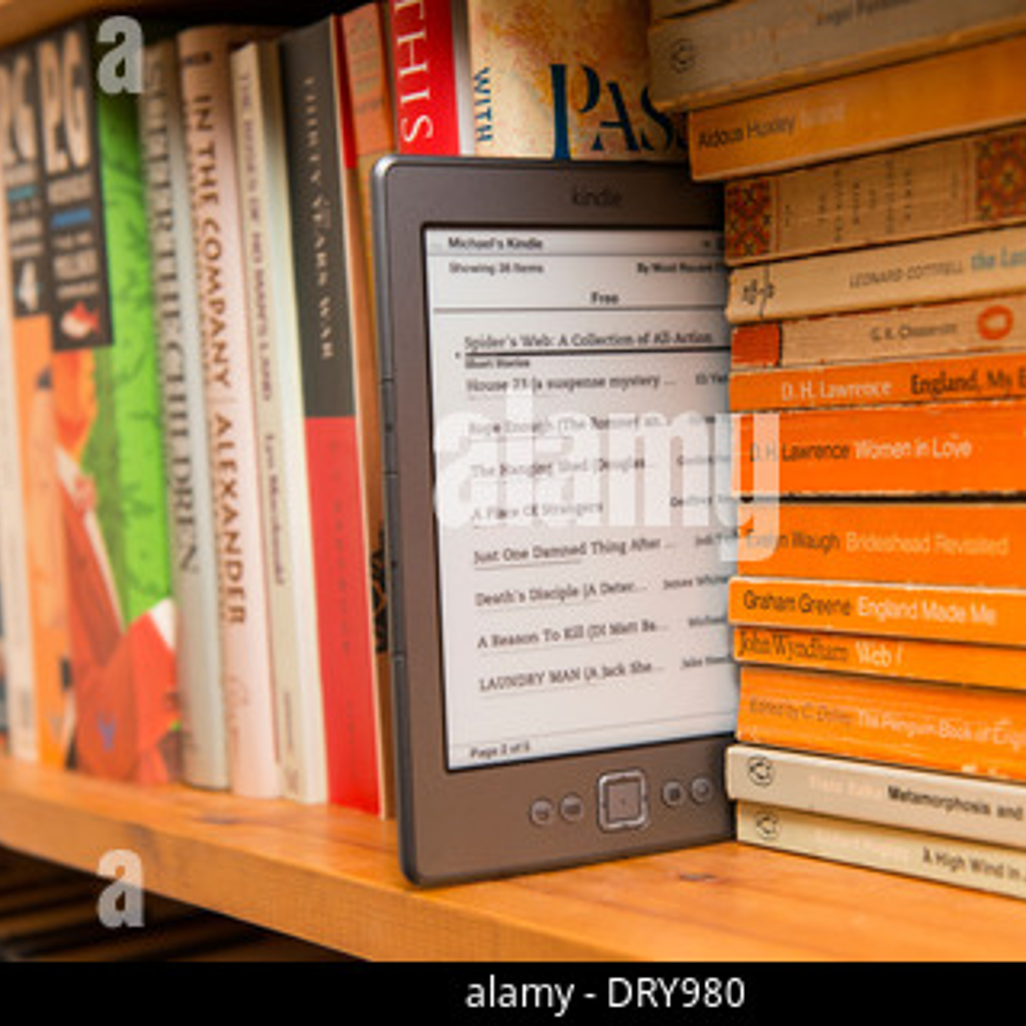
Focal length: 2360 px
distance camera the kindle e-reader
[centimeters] 54.8 centimetres
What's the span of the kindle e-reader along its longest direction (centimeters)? 16.2 centimetres
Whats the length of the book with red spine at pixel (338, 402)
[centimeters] 20.3 centimetres
